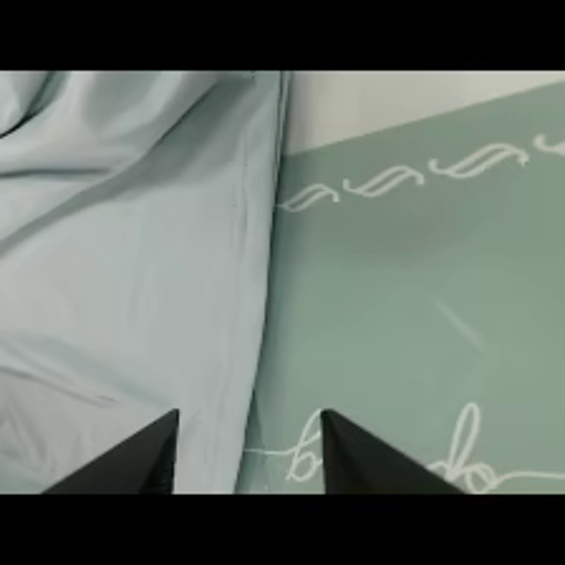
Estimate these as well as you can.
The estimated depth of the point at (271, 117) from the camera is 0.251m.
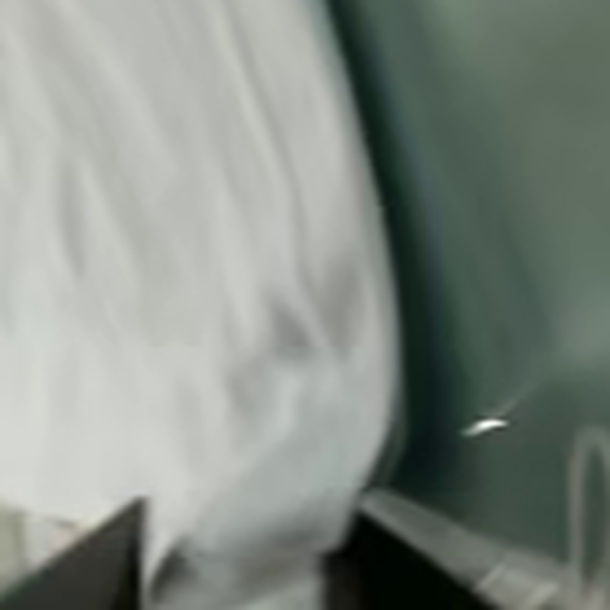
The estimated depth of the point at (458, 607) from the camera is 0.143m.
